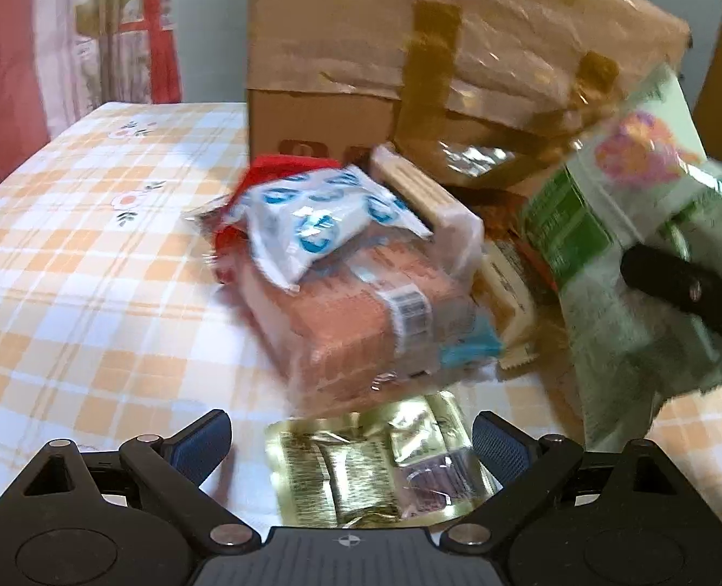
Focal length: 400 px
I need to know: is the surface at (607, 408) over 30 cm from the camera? no
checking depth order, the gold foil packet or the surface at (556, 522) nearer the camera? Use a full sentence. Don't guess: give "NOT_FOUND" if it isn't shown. Of the gold foil packet and the surface at (556, 522), nearest the camera position is the surface at (556, 522).
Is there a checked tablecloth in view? yes
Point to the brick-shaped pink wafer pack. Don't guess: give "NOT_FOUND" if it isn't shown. (376, 321)
